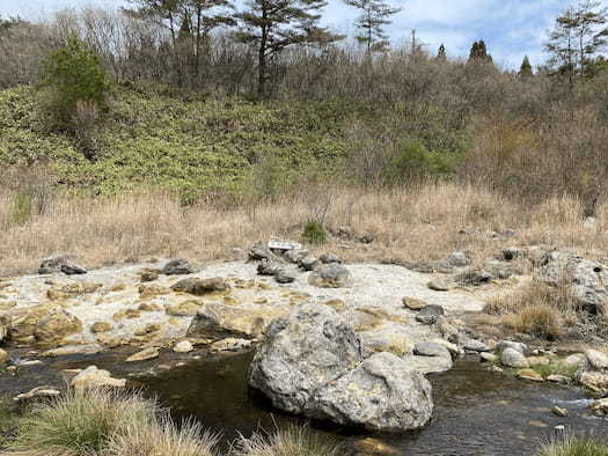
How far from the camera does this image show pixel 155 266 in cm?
887

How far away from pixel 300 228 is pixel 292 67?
20436 mm

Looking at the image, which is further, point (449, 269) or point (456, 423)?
point (449, 269)

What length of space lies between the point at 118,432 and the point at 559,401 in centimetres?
334

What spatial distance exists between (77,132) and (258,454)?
21.0 m

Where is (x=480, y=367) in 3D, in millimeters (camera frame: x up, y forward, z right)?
(-1352, 4987, 1707)

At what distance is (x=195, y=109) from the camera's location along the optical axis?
25.8 metres

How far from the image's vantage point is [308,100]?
94.6 ft

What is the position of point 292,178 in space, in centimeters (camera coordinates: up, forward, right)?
(151, 1591, -35)

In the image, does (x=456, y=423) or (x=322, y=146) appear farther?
(x=322, y=146)

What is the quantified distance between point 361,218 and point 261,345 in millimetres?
7634

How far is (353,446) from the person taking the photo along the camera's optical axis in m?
3.47

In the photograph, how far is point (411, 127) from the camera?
2569 cm

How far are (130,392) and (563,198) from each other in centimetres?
1027

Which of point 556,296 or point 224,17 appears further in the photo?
point 224,17

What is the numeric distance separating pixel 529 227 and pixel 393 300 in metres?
5.29

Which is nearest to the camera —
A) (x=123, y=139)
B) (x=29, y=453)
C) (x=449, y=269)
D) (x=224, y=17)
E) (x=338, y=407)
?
(x=29, y=453)

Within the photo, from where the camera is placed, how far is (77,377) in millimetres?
4456

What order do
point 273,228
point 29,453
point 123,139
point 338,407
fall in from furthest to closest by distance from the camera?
point 123,139, point 273,228, point 338,407, point 29,453

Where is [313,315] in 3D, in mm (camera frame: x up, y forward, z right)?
(-766, 4539, 82)

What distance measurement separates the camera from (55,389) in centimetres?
430

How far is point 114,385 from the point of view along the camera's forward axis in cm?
438

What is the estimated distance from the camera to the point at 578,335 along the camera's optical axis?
19.4ft
